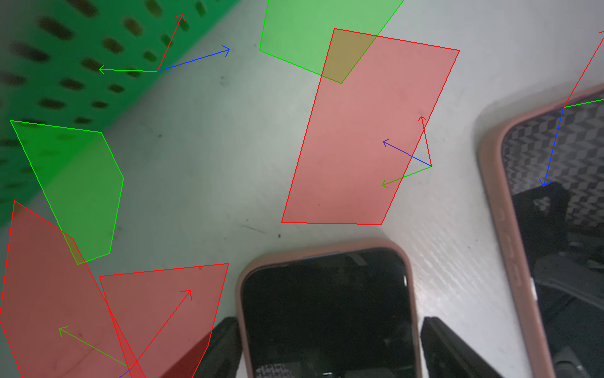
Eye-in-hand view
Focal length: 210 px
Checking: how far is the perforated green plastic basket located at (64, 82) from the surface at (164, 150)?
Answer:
0.033 meters
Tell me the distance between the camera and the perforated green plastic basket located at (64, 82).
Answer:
0.067 meters
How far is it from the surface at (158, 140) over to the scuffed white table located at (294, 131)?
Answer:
0.061 meters
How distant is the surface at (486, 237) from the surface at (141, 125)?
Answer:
0.167 meters
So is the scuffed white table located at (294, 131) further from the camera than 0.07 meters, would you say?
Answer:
yes
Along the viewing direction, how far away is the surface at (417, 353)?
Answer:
0.093 meters
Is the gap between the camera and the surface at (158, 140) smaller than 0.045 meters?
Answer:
no
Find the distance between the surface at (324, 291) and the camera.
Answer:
0.093 meters
